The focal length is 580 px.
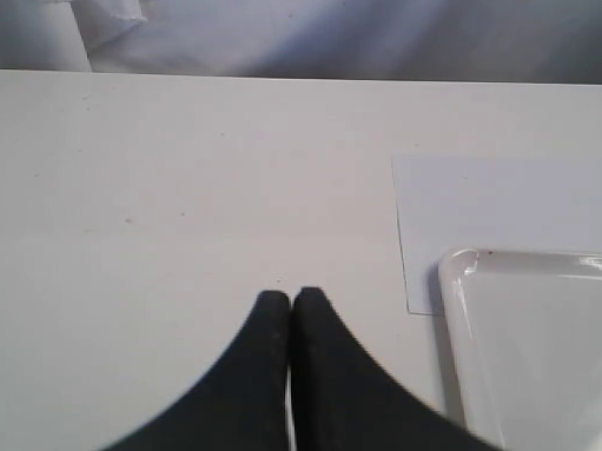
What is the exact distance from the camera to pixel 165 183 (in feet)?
1.65

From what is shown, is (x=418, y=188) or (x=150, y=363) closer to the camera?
(x=150, y=363)

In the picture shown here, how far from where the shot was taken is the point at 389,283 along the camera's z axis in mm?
402

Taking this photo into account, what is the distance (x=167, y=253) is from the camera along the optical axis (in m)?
0.43

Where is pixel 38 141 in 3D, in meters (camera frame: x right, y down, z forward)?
(-0.260, -0.083, 0.567)

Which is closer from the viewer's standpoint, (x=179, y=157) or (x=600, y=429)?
(x=600, y=429)

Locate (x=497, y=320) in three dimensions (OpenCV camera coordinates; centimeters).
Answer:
(12.3, 5.9, 37.2)

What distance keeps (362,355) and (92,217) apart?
41.2cm

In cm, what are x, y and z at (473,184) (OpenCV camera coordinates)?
(14.8, -3.6, 50.4)

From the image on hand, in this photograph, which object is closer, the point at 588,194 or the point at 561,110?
the point at 588,194

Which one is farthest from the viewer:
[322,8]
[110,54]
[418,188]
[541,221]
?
[110,54]

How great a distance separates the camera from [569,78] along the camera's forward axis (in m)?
0.88

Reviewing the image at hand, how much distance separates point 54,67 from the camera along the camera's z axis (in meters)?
0.84

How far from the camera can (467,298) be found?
0.39 meters

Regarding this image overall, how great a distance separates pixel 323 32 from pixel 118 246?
528 mm

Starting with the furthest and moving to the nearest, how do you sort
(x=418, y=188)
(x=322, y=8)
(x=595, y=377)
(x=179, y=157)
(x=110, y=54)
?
(x=110, y=54) → (x=322, y=8) → (x=179, y=157) → (x=418, y=188) → (x=595, y=377)

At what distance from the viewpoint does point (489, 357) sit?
13.76 inches

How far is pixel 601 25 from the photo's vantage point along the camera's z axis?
828 millimetres

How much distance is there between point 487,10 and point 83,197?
62.9 cm

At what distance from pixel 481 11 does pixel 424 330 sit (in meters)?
0.61

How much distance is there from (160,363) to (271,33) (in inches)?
24.08

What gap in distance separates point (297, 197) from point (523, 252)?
18.0cm

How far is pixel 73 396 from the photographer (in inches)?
12.95
